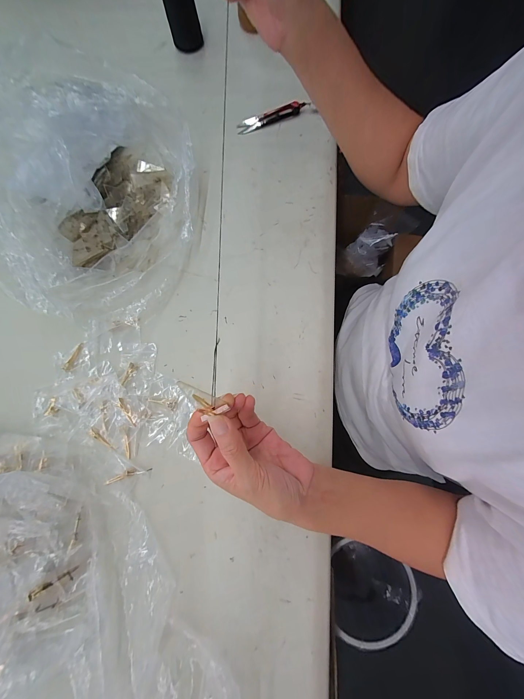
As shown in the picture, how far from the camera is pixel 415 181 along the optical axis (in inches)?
12.38

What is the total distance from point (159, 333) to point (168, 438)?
14.3 centimetres

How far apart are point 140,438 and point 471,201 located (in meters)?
0.432

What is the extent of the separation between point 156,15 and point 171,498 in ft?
2.789

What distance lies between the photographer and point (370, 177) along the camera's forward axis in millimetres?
362

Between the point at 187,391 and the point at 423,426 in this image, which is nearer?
the point at 423,426

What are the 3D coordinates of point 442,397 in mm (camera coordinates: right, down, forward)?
(162, 44, 213)

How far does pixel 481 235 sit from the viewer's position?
200 mm

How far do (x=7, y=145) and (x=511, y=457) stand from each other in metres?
0.629

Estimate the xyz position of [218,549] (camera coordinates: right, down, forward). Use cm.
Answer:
(-5.1, 23.7, 28.1)

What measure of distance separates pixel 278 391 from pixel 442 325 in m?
0.190

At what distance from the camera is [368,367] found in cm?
36.1

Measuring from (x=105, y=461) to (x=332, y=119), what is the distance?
52.8 cm

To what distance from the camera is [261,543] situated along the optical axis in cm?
28.0

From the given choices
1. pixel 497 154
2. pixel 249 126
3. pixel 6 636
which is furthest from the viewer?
pixel 249 126

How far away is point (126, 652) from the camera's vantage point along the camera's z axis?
261 millimetres

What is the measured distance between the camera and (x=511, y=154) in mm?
186

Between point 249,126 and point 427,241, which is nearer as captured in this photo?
point 427,241

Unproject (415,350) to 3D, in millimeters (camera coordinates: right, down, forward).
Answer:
(163, 2, 254)

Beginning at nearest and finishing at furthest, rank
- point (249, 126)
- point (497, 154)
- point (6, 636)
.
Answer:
point (497, 154), point (6, 636), point (249, 126)

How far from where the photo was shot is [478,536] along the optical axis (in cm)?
19.6

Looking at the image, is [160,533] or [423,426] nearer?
[423,426]

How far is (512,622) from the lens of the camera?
0.565 ft
